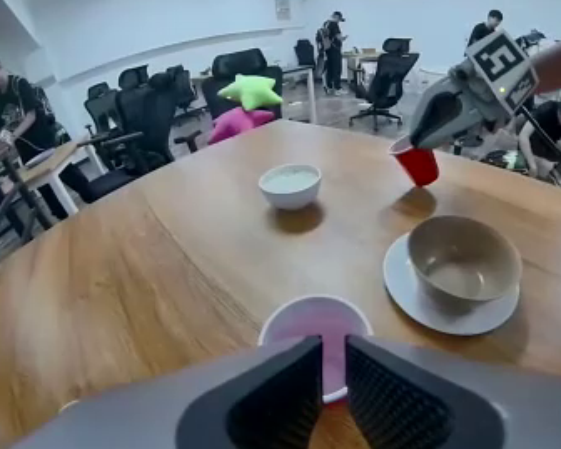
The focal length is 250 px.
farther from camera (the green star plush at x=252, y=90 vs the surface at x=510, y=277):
green star plush at x=252, y=90
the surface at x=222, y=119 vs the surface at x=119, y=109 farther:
surface at x=119, y=109
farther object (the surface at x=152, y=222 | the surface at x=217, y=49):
surface at x=217, y=49
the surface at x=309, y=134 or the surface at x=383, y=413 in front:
surface at x=383, y=413
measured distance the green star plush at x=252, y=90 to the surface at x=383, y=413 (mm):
1532
